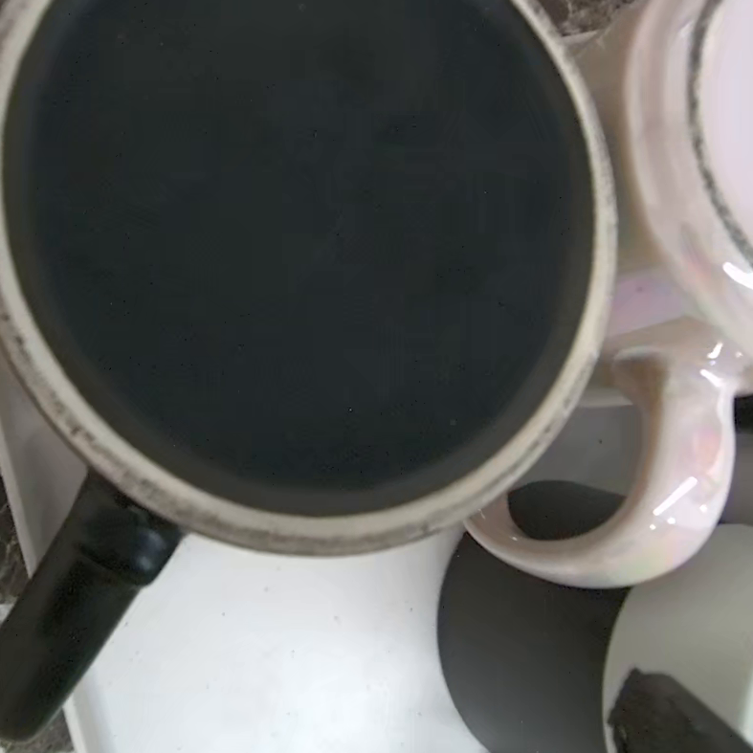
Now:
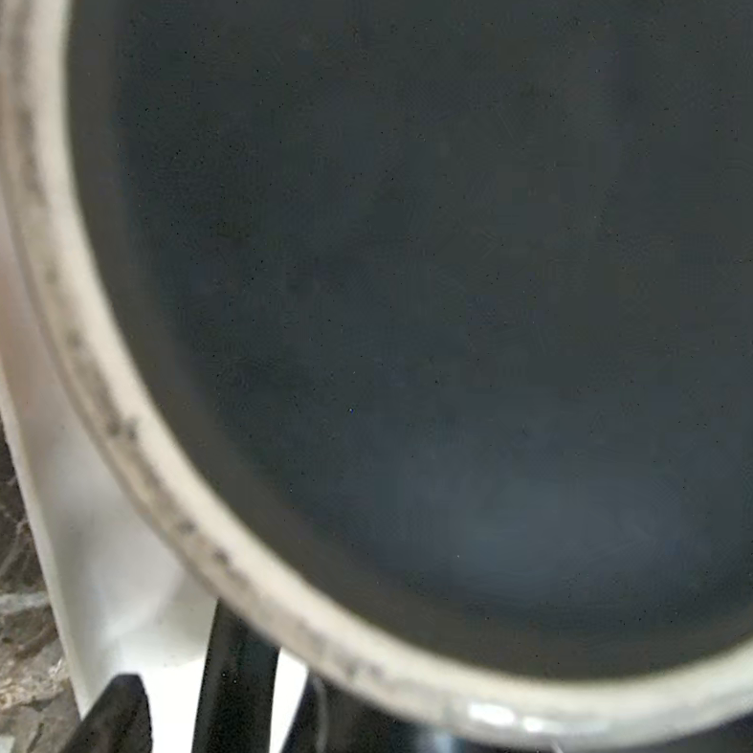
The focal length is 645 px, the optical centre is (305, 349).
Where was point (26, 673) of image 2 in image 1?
hidden
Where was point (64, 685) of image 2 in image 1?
hidden
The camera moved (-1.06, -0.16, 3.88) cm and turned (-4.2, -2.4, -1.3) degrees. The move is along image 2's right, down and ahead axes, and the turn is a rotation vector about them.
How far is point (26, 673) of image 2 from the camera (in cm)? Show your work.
Same point in image 1: hidden, so can't triangulate
Depth by eye: about 15.0 cm
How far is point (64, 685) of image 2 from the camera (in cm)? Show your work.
Same point in image 1: hidden, so can't triangulate
Depth by eye: about 15.1 cm
